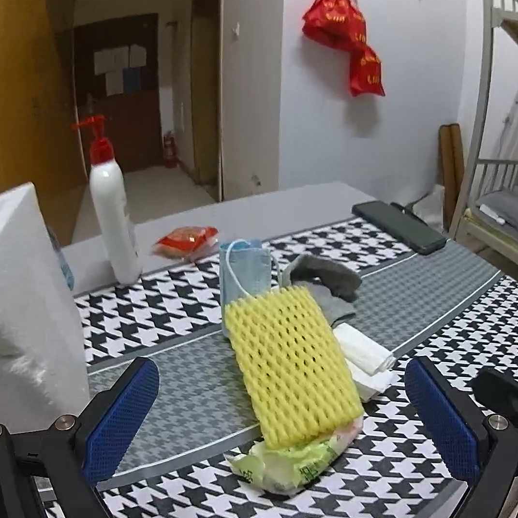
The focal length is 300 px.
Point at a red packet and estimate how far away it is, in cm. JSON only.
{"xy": [185, 240], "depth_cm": 37.7}
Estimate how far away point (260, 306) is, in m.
0.22
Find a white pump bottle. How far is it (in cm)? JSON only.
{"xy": [112, 211], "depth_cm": 27.8}
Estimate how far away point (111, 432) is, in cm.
7.0
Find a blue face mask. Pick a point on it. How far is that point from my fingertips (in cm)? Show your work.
Where the fingertips would meet: at (280, 349), depth ≈ 13.1 cm
Blue face mask: at (245, 269), depth ≈ 23.2 cm
Forward = object depth − fingertip depth = 23.2 − 13.1 = 10.1 cm
Right of the fingertips ≈ -2.8 cm
Down from the fingertips ≈ -3.6 cm
Straight-line distance = √(forward² + right² + down²) = √(10.1² + (-2.8)² + (-3.6)²) = 11.1 cm
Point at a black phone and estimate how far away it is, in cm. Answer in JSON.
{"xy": [400, 228], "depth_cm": 44.5}
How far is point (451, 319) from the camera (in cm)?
29.5
